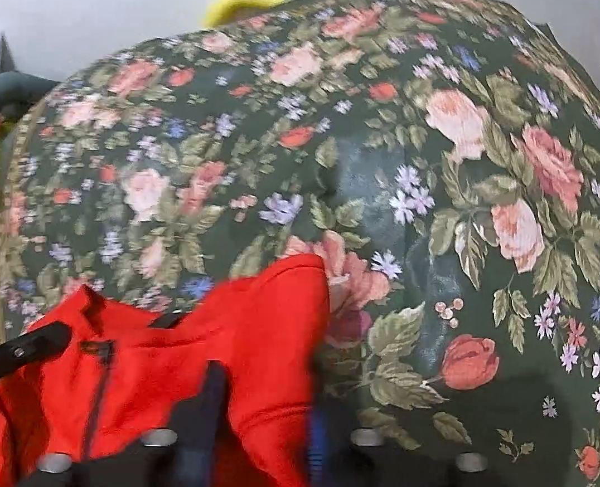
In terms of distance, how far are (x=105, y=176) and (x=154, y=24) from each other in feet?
3.435

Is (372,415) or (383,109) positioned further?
(383,109)

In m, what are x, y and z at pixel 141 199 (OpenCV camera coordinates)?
(-0.142, -0.043, 0.288)

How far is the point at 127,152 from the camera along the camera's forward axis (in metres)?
0.299

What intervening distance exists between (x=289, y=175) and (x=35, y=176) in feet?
1.070

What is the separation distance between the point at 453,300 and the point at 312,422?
9.4 centimetres

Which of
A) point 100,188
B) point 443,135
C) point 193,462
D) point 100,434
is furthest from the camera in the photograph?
point 100,188

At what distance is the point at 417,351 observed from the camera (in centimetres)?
13.8

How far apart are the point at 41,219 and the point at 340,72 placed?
33.3 centimetres

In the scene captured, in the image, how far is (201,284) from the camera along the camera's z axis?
0.205m

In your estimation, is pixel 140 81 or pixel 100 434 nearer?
pixel 100 434

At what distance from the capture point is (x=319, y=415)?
8.6cm

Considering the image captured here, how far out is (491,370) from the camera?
0.129 m

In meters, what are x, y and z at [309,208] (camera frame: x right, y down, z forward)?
(0.005, -0.018, 0.176)

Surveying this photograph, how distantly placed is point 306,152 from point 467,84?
0.381 ft

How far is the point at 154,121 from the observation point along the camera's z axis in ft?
1.024

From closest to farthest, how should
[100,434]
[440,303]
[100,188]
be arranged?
[100,434]
[440,303]
[100,188]

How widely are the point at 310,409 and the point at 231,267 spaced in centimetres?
12.1

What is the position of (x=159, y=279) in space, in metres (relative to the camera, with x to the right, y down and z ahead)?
(-0.102, 0.025, 0.234)

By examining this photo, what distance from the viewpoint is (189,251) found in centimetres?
22.5

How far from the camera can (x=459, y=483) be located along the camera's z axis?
57 millimetres

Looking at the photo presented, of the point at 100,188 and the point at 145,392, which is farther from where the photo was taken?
the point at 100,188

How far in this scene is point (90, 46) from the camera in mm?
1024
